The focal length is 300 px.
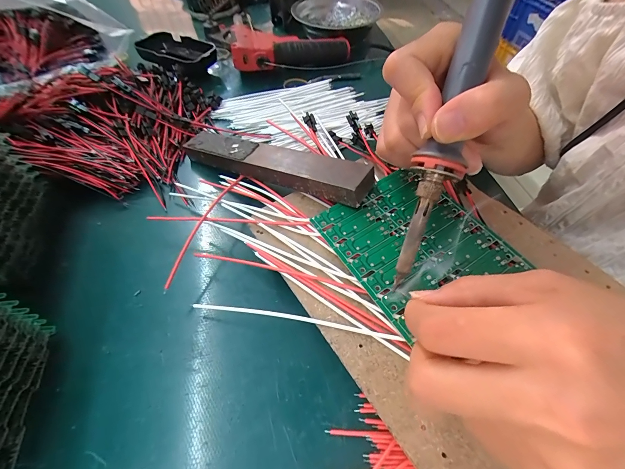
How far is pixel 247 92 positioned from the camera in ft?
1.152

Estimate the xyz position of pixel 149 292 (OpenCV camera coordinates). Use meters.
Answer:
(-0.119, 0.042, 0.217)

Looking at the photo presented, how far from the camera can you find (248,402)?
0.177 m

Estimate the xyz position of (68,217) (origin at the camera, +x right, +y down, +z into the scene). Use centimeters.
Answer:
(-20.6, -1.4, 25.2)

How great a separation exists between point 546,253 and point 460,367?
14.2 cm

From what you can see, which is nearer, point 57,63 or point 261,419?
point 261,419

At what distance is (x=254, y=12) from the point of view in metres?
0.546

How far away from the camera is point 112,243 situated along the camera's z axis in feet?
0.801

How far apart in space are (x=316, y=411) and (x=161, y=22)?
0.999 m

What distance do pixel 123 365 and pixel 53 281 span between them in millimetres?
95

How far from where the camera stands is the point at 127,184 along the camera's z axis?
26.6cm

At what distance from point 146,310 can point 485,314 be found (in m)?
0.207

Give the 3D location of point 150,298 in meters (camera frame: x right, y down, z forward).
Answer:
(-0.116, 0.046, 0.214)

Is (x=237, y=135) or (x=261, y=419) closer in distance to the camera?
(x=261, y=419)

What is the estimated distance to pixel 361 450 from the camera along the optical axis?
16.2 cm

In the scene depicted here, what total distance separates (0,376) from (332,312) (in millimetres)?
185

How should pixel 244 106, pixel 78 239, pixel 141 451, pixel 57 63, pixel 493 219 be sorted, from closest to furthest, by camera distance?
pixel 141 451, pixel 493 219, pixel 78 239, pixel 244 106, pixel 57 63

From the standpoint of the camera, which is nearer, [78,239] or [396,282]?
[396,282]

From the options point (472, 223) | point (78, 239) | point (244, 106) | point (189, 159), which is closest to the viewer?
point (472, 223)

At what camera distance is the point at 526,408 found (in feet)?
0.313

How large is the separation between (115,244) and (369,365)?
0.218m

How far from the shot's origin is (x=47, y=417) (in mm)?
174

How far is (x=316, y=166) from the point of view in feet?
0.713
